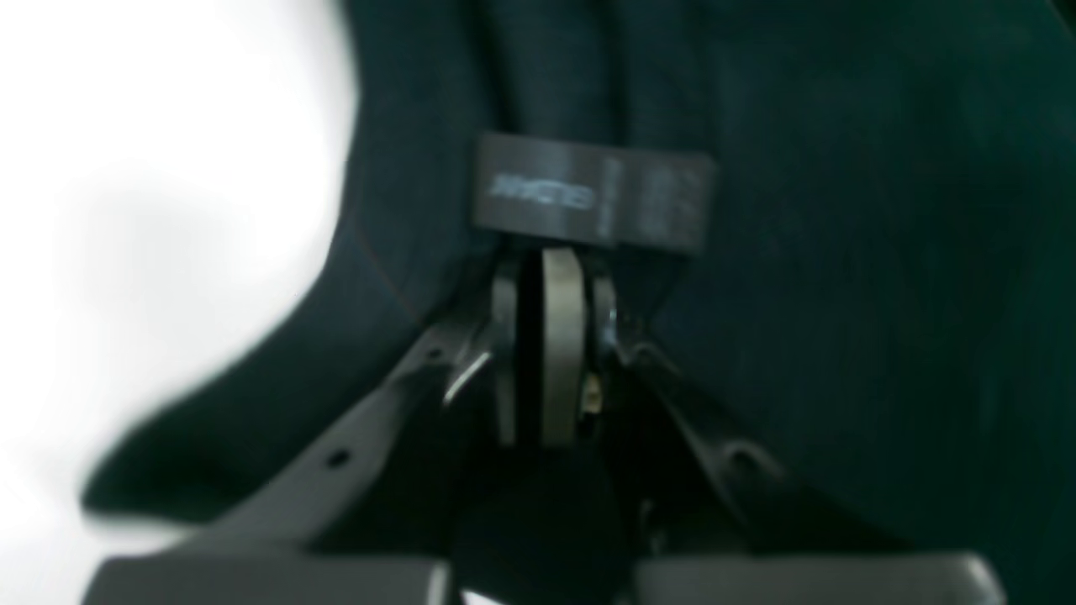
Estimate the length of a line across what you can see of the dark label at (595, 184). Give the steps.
Physical size: about 2.4 cm
Edge pixels: (589, 243), (599, 146)
Size in the image = sqrt((599 - 589)^2 + (243 - 146)^2) = 98 px
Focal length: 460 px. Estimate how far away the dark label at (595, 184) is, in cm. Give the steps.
Depth = focal length * physical size / size in the image = 460 * 2.4 / 98 = 11.3 cm
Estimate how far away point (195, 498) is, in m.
0.124
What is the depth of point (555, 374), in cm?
9.2
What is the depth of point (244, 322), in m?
0.122
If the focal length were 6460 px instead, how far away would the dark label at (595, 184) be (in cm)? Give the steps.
Depth = focal length * physical size / size in the image = 6460 * 2.4 / 98 = 158.2 cm
